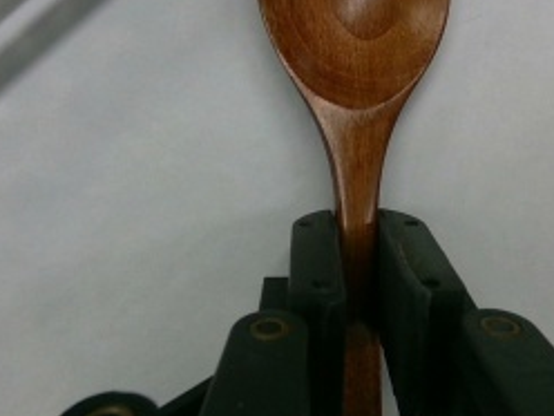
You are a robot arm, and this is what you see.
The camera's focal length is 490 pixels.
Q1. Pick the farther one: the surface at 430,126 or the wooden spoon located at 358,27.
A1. The surface at 430,126, it's more distant.

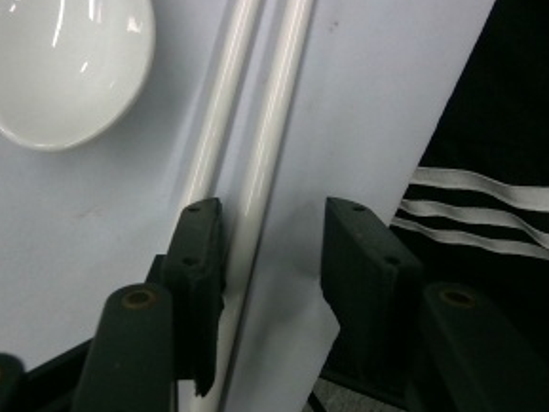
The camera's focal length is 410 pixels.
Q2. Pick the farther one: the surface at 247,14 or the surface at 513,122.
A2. The surface at 513,122, it's more distant.

